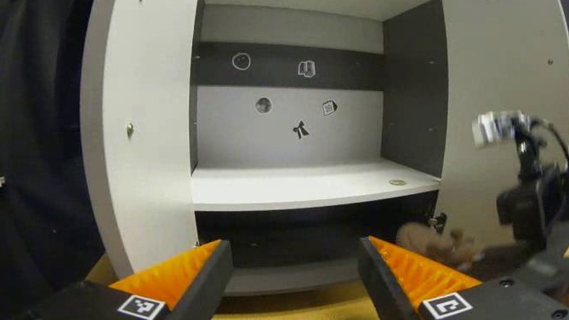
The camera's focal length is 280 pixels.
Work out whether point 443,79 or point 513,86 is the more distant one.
point 443,79

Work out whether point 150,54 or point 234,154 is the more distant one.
point 234,154

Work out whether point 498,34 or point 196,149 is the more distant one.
point 196,149

